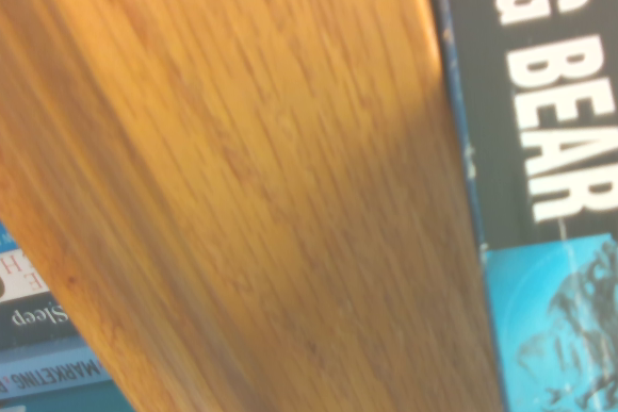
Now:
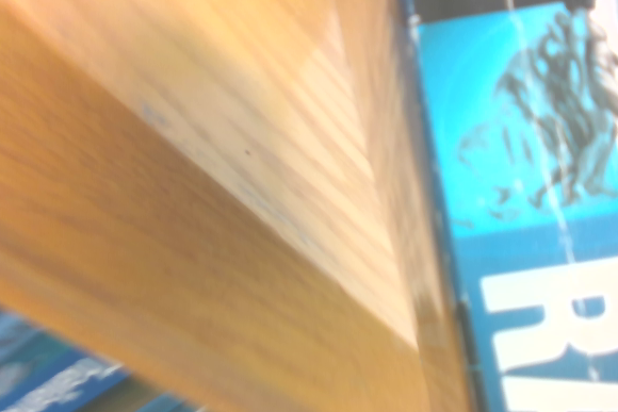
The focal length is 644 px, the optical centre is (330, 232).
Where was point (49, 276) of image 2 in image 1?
[226, 390]
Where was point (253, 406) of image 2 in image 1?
out of view
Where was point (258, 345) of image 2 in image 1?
out of view
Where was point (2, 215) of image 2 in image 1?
[236, 312]
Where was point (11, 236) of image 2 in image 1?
[223, 336]
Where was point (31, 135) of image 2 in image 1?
[355, 248]
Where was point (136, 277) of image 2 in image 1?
out of view
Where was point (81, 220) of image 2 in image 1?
[327, 356]
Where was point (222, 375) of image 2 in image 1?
out of view
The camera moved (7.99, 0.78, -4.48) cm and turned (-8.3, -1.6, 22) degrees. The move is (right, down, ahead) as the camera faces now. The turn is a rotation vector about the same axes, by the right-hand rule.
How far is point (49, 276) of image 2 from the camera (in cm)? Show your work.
In image 1: (226, 390)
Lens distortion: small
With the camera's turn undone = (226, 390) rotated by (8.3, 1.6, -22) degrees = (294, 319)
Shift in x = 294 - 49 = 245 px
Pixels from centre = 294 - 330 = -36 px
Depth = (focal length * move right - pixels from centre * move ahead) / shift = (644 * 7.99 - (-36) * (-4.48)) / 245 = (5145.56 - 161.28) / 245 = 4984.28 / 245 = 20.3 cm
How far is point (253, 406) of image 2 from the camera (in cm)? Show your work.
In image 1: out of view, so can't triangulate
Depth by eye: about 27.3 cm
